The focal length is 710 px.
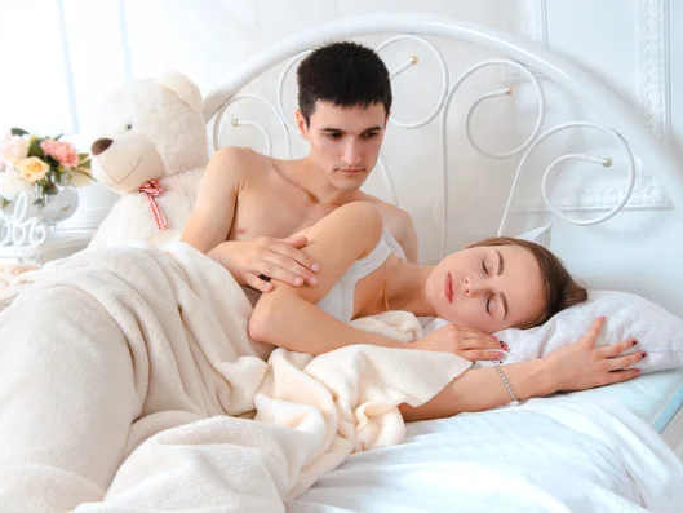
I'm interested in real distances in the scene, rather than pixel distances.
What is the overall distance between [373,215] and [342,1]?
0.92 metres

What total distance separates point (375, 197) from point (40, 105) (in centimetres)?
146

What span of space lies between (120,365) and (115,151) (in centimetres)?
113

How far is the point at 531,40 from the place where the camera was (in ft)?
5.85

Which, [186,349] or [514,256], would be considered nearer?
[186,349]

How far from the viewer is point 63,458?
30.5 inches

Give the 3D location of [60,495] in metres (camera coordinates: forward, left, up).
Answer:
(0.72, 0.28, -0.24)

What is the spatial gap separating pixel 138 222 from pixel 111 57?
823 mm

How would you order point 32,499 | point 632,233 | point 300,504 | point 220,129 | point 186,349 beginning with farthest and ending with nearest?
point 220,129 → point 632,233 → point 186,349 → point 300,504 → point 32,499

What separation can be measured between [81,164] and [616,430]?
5.74 feet

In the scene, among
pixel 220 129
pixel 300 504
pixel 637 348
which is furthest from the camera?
pixel 220 129

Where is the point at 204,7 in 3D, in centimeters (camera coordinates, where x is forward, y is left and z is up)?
(230, 44, 80)

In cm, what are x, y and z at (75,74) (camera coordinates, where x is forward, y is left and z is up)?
(257, 96, 66)

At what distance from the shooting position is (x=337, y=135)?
1.57m

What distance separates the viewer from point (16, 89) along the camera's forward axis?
8.86ft

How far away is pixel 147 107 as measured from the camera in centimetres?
201

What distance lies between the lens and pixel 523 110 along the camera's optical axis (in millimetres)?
1828

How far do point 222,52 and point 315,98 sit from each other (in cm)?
84

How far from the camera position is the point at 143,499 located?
2.21 feet

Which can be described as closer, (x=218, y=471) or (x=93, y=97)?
(x=218, y=471)

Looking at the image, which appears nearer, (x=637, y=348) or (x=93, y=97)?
(x=637, y=348)

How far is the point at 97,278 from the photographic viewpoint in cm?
105

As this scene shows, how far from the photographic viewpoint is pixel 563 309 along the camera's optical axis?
4.49 feet
